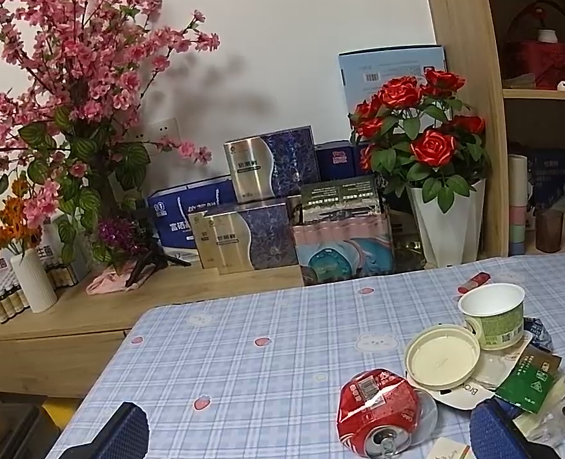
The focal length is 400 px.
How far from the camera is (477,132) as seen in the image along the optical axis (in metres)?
0.730

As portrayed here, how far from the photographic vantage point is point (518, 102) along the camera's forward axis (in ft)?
3.096

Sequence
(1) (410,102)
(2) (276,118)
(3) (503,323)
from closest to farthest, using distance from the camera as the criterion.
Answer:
(3) (503,323) → (1) (410,102) → (2) (276,118)

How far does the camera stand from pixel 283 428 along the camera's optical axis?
448mm

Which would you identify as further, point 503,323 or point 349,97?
point 349,97

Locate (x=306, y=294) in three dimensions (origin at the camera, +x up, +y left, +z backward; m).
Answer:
(-0.129, -0.047, -0.779)

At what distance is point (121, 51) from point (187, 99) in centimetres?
29.2

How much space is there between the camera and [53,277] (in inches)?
48.43

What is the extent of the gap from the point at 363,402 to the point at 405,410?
60 millimetres

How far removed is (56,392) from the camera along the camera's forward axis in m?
1.038

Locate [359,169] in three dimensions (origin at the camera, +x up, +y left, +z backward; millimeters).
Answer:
(156, -195, -998)

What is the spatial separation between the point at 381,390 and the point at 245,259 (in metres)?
0.643

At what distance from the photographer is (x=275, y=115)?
110.2 cm

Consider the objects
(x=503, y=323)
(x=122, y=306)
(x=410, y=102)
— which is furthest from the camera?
(x=122, y=306)

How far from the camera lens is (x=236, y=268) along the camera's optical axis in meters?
1.032

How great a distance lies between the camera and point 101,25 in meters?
0.906

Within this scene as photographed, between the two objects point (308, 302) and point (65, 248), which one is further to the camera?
point (65, 248)

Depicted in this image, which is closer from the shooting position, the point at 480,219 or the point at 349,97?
the point at 480,219

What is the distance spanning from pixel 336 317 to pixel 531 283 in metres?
0.385

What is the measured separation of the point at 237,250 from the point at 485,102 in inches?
27.08

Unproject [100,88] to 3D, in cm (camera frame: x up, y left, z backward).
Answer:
(34.6, 42.7, -83.0)

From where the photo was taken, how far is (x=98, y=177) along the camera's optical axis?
1.051 m

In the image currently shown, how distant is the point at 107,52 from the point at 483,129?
0.880 meters
